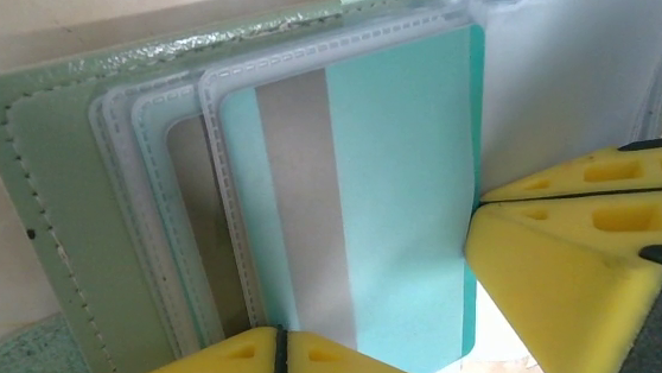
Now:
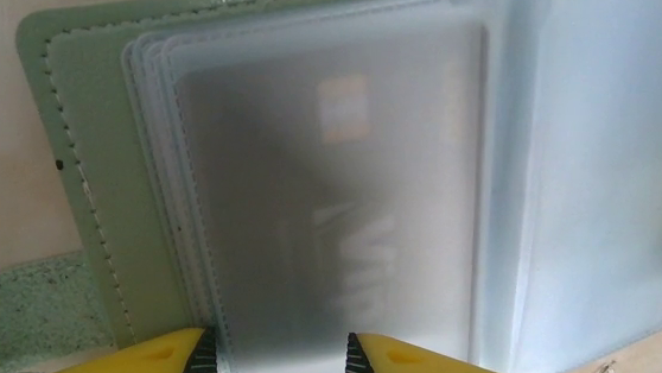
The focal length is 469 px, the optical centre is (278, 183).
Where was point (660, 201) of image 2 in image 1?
hidden
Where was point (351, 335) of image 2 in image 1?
on the gripper
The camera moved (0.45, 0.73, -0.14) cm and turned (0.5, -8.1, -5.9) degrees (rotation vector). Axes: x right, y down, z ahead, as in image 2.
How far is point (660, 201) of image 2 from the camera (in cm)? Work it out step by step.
In image 1: hidden, so can't triangulate
Depth by eye ~ 11.0 cm
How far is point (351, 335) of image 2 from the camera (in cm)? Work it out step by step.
In image 1: it moves with the camera, so can't triangulate
Depth by eye ~ 8.9 cm
